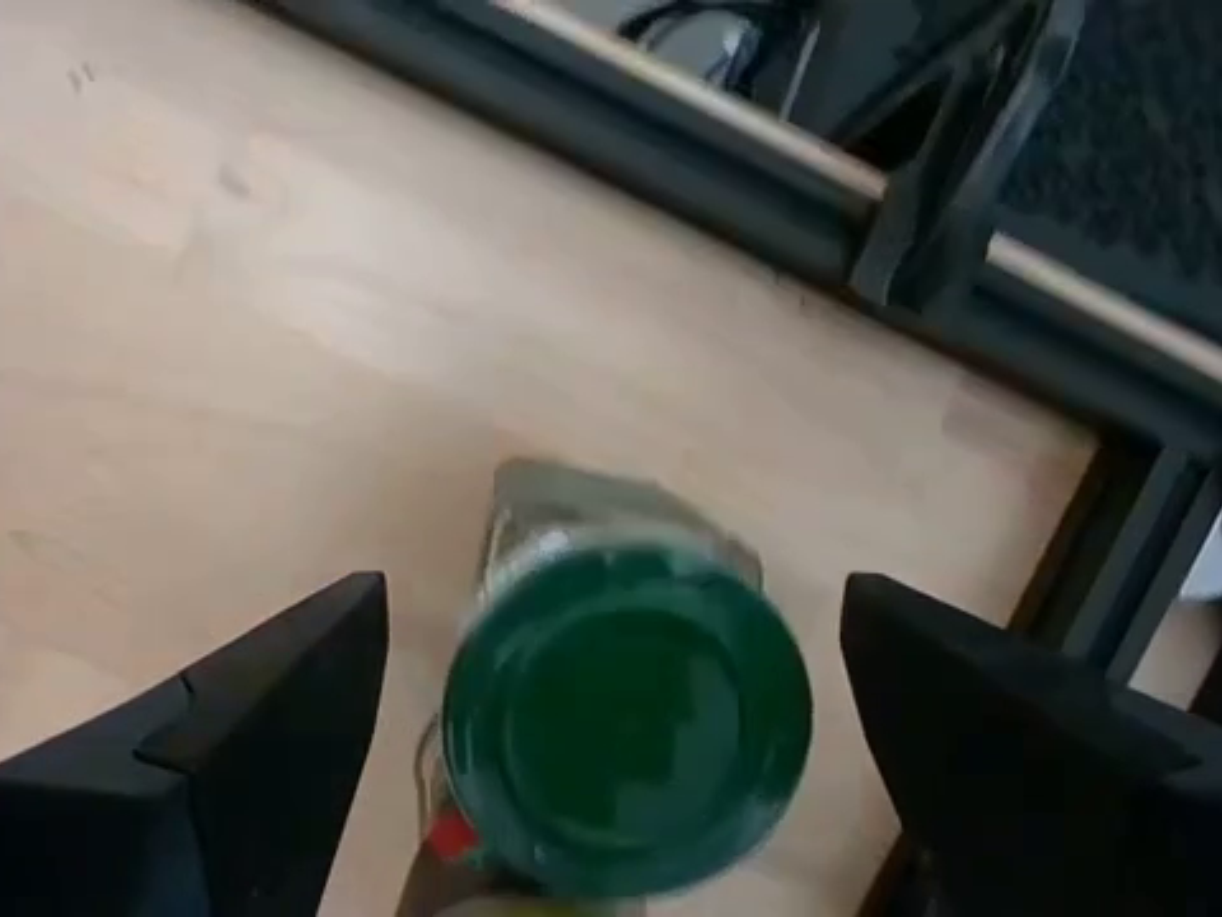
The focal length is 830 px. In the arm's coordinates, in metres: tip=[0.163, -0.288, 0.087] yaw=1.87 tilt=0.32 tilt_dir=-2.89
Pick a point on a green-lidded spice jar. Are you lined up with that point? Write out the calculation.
Green-lidded spice jar: pixel (627, 719)
Where the gripper would land: (617, 603)
Gap right in the picture ≈ 0.001 m
Gap up in the picture ≈ -0.012 m
Picture right, in the arm's axes = (cos(yaw), sin(yaw)) = (cos(1.87), sin(1.87)) = (-0.295, 0.956)
Picture up, in the arm's axes = (-sin(yaw), cos(yaw)) = (-0.956, -0.295)
Move = gap right × picture right + gap up × picture up = 0.001 × (-0.295, 0.956) + (-0.012) × (-0.956, -0.295) = (0.011, 0.004) m
Target = tip + move = (0.163, -0.288) + (0.011, 0.004) = (0.174, -0.284) m
Distance to move = √(0.011² + 0.004²) = 0.012 m
Lined up (within 0.02 m)? 0.012 < 0.02, so yes
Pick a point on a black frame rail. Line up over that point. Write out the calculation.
Black frame rail: pixel (790, 154)
Where the gripper would land: (617, 603)
Gap right in the picture ≈ 0.046 m
Gap up in the picture ≈ 0.085 m
Picture right, in the arm's axes = (cos(yaw), sin(yaw)) = (cos(1.87), sin(1.87)) = (-0.295, 0.956)
Picture up, in the arm's axes = (-sin(yaw), cos(yaw)) = (-0.956, -0.295)
Move = gap right × picture right + gap up × picture up = 0.046 × (-0.295, 0.956) + 0.085 × (-0.956, -0.295) = (-0.095, 0.019) m
Target = tip + move = (0.163, -0.288) + (-0.095, 0.019) = (0.068, -0.269) m
Distance to move = √((-0.095)² + 0.019²) = 0.097 m
Lined up before moving (within 0.02 m)? 0.097 ≥ 0.02, so no
